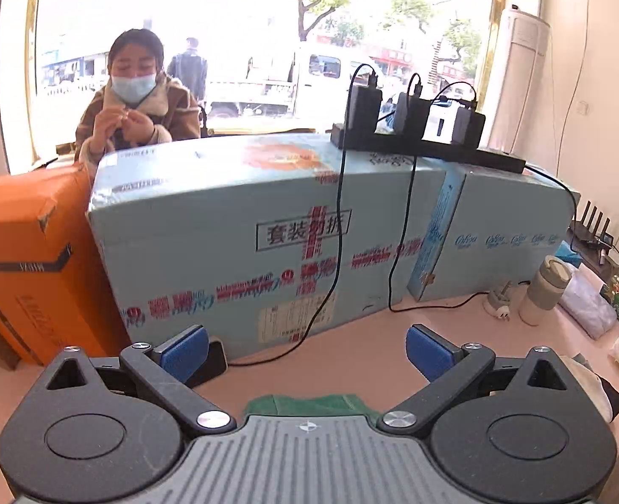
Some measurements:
What is the distance between the camera and the spot at (160, 207)? A rough figure will do.
=> The depth is 276 mm.
What is the distance between the camera and the spot at (334, 304)? A rough figure will do.
=> The depth is 497 mm.
What is the distance between the camera and the spot at (437, 406)? A rough figure will do.
=> The depth is 64 mm.
What is the distance between the camera and the spot at (507, 91)? A rough figure will do.
=> The depth is 1511 mm.
What is the distance between the camera and the spot at (236, 407)? A rough figure will do.
=> The depth is 391 mm.
What is the distance between the camera and the spot at (483, 18)? A rough figure will do.
=> The depth is 1812 mm.
What is the distance between the camera and the spot at (302, 145)? A rough figure will do.
=> About 421 mm from the camera.
